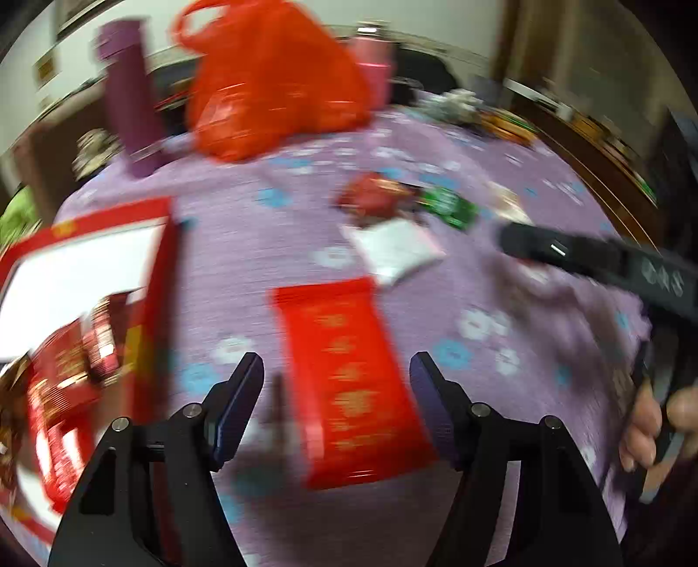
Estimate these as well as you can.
Compute the depth of the white packet at 392,251 in camera coordinates. (in millimetres) Reply in plain English. -> 179 mm.
What depth would a depth sensor at the camera report for the surface at 341,358? (in millimetres) Reply in plain English. -> I'd say 123 mm.
Looking at this photo, what's the depth of the surface at 184,397? (in millimetres) Reply in plain English. -> That's 122 mm.
Distance between the surface at 409,341 and the white packet at 392,251 please
(in millimetres) Reply in plain English. -> Around 62 mm, point to point.
